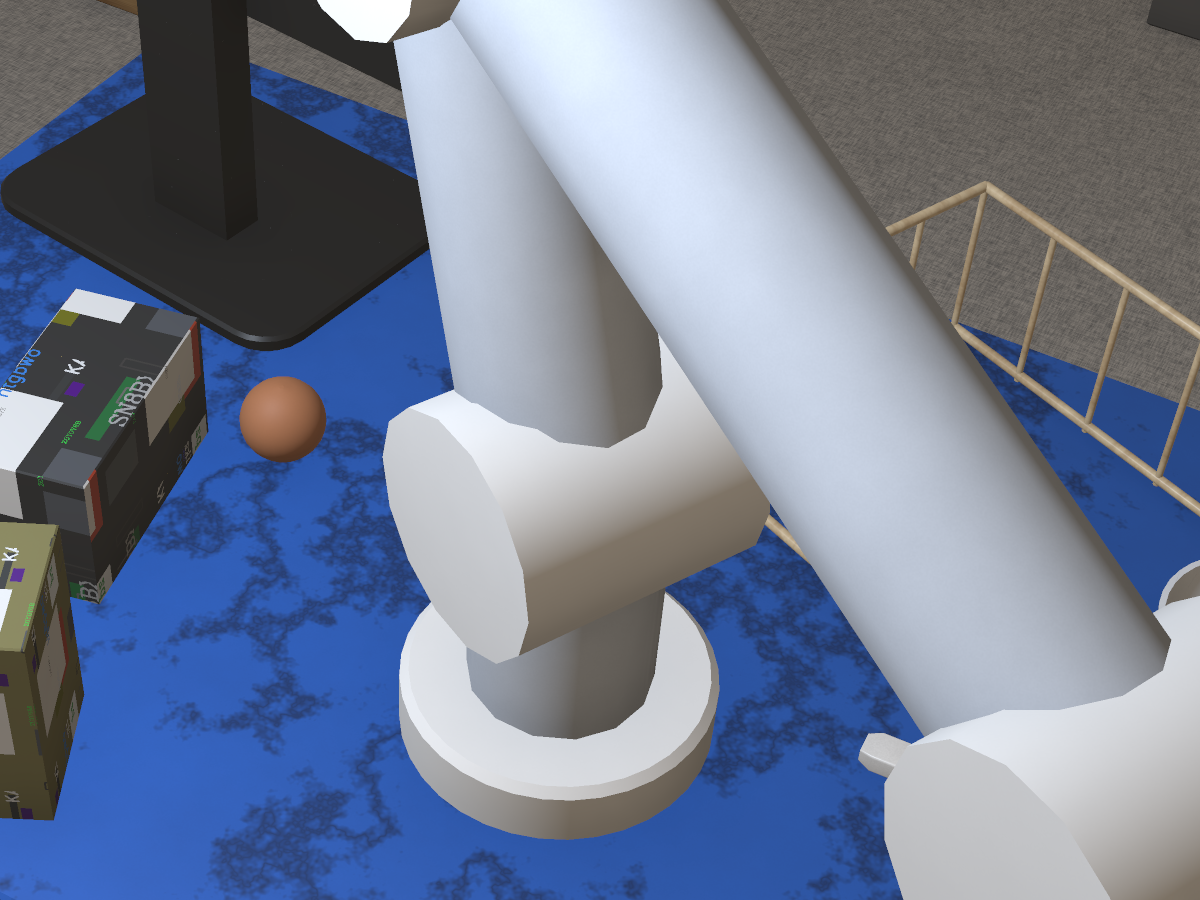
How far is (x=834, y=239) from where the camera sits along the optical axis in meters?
0.683

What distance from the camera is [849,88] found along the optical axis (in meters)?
2.515

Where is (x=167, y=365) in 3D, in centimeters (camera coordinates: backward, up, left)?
(-101.4, 4.0, 20.4)

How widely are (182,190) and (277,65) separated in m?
1.321

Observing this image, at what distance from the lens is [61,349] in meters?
1.016

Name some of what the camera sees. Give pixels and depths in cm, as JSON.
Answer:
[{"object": "box", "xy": [101, 429], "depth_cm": 97.8}]

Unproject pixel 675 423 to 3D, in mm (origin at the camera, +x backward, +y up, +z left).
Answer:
(-835, 10, -29)

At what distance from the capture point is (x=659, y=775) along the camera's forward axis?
0.910 metres

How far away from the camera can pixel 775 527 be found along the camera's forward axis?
3.480ft

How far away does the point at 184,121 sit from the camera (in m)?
1.157

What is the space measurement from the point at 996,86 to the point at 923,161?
19.3 centimetres

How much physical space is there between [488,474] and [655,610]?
12.6 centimetres

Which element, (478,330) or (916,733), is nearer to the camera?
(478,330)

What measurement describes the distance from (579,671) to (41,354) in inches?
12.40

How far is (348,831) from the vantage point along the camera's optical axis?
3.008ft

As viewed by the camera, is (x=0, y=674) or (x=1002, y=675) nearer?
(x=1002, y=675)

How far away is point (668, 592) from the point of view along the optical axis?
103.2cm

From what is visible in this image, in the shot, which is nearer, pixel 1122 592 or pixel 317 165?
pixel 1122 592
